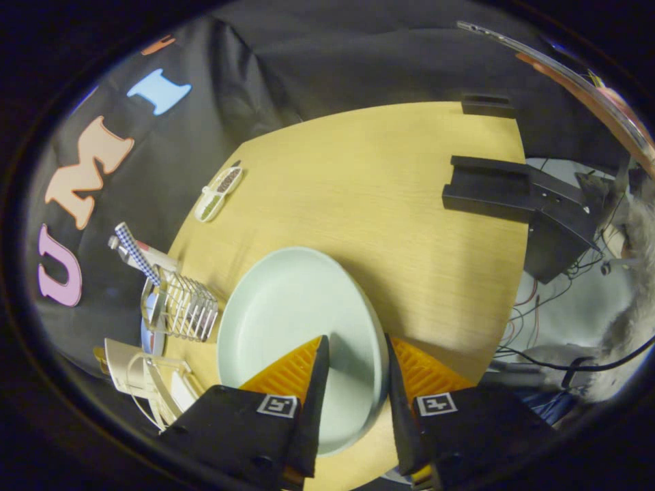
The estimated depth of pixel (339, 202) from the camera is 10.7 in.
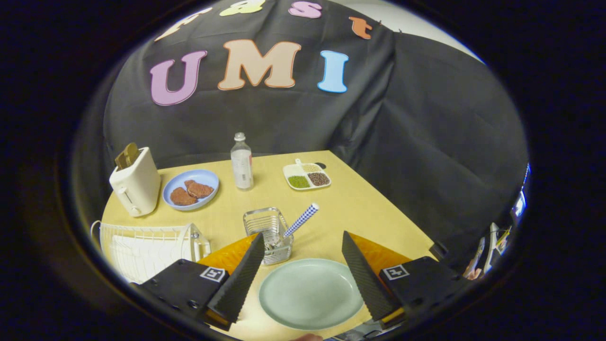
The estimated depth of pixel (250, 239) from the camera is 4.7 in.
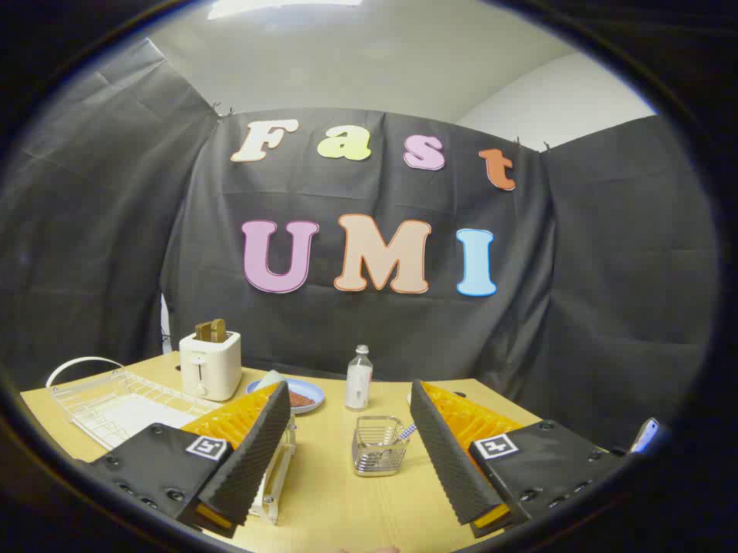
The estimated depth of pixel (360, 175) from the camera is 39.0 in.
